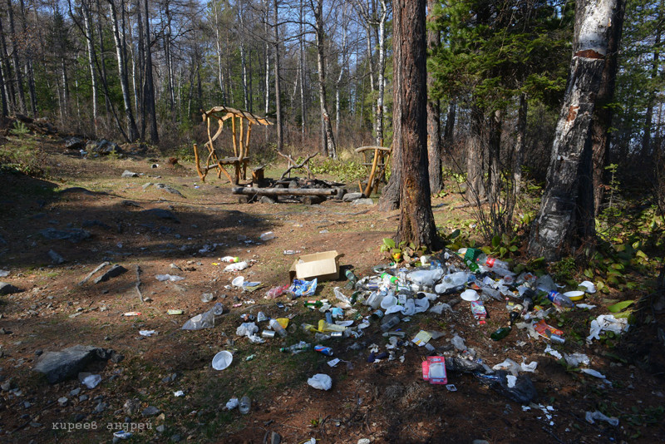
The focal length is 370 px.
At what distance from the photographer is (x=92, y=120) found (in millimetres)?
21047

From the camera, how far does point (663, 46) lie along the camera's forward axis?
9.52 m

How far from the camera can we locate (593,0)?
3803mm

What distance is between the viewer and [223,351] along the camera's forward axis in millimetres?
3234

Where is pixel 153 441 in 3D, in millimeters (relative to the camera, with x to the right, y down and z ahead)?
(-1140, 1399, 2365)

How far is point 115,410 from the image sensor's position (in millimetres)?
2605

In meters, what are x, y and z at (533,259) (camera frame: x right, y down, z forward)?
(2.20, 0.41, 4.08)

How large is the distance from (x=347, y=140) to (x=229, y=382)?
20675 mm

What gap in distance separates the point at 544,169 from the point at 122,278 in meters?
10.5

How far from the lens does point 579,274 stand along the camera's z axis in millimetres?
3822

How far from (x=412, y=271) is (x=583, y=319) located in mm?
1643

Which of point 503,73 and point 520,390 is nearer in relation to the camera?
point 520,390

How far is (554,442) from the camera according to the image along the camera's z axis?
7.09 ft

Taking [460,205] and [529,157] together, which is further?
[529,157]

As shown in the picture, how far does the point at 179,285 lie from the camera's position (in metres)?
4.70

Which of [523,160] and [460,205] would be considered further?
[523,160]

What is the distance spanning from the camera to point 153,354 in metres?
3.17

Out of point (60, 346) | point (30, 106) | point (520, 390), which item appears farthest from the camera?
point (30, 106)

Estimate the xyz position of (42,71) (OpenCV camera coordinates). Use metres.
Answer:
(-19.29, -10.05, 24.75)

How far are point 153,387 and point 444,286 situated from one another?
2.81 m

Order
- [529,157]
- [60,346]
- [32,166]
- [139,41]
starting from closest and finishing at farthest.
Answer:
[60,346] < [32,166] < [529,157] < [139,41]

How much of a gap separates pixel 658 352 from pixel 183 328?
157 inches

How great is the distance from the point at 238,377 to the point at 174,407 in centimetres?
49
